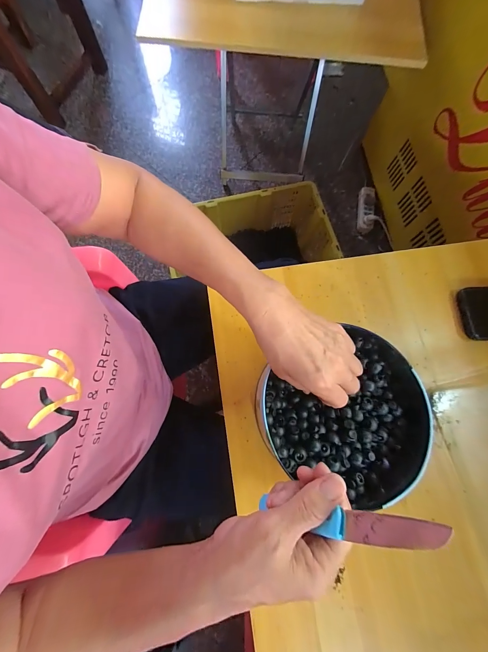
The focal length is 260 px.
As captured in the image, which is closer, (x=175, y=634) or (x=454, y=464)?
(x=175, y=634)

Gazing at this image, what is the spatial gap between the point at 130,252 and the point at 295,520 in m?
0.997

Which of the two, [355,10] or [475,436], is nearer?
[475,436]

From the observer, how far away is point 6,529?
0.547 feet

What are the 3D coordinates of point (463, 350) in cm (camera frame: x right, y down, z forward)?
(31.8, 3.5, 38.9)

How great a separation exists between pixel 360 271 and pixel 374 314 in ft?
0.234

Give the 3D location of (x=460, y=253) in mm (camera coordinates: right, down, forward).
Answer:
(343, -115, 419)

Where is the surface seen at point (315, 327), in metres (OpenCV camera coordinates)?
(0.072, 0.000, 0.268)

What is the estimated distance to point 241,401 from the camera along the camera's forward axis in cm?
36.4

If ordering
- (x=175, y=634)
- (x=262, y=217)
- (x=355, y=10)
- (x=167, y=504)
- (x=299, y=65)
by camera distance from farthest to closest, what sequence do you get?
(x=299, y=65)
(x=262, y=217)
(x=355, y=10)
(x=167, y=504)
(x=175, y=634)

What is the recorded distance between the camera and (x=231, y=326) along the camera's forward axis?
388mm

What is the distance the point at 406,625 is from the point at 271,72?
5.489 feet

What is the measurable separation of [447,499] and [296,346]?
0.991 ft

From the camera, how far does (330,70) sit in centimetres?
117.0

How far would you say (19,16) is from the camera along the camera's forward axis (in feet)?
3.691

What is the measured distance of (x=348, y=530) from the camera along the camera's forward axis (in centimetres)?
19.5

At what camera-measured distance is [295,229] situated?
934mm

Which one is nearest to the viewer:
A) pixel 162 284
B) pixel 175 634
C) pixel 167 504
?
pixel 175 634

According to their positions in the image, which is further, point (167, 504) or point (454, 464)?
point (167, 504)

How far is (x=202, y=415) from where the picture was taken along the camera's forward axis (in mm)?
507

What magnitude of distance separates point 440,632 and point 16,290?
0.562 m

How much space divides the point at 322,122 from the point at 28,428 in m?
1.667

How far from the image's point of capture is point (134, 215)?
0.952ft
